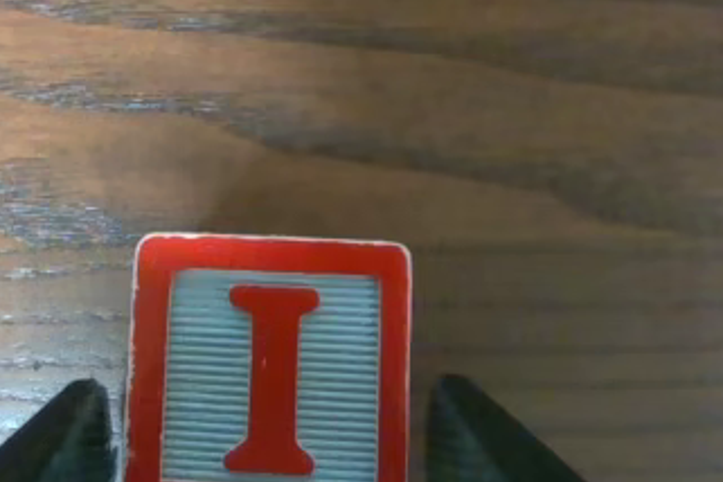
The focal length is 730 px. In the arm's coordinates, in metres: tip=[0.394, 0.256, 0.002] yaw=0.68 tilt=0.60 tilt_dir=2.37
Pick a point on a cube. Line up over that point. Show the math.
Cube: pixel (269, 381)
Going straight down, the gripper lands at: (257, 435)
Gap right in the picture ≈ 0.003 m
Gap up in the picture ≈ 0.010 m
Picture right, in the arm's axes = (cos(yaw), sin(yaw)) = (cos(0.68), sin(0.68)) = (0.778, 0.629)
Picture up, in the arm's axes = (-sin(yaw), cos(yaw)) = (-0.629, 0.778)
Move = gap right * picture right + gap up * picture up = 0.003 * (0.778, 0.629) + 0.010 * (-0.629, 0.778) = (-0.004, 0.010) m
Goal = tip + move = (0.394, 0.256) + (-0.004, 0.010) = (0.390, 0.266) m
Distance to move = sqrt((-0.004)^2 + 0.010^2) = 0.011 m
Lined up already (within 0.02 m)? 0.011 < 0.02, so yes
